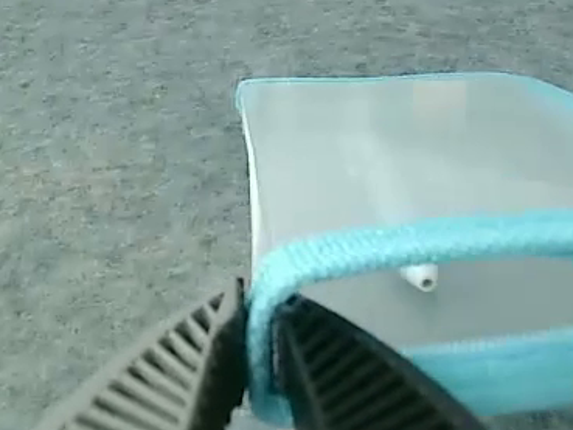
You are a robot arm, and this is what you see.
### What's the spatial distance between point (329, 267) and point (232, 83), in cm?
24.5 cm or so.

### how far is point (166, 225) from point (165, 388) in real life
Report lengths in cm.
Around 19.5 cm, point to point.

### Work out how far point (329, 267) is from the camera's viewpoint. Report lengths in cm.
I'd say 12.1 cm.

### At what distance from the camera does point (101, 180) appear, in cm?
I'd say 31.3 cm.

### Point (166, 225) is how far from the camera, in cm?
Estimated at 29.1 cm.

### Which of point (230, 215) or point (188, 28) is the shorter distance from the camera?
Closer: point (230, 215)

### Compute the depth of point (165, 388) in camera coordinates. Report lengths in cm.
Maybe 10.0 cm.

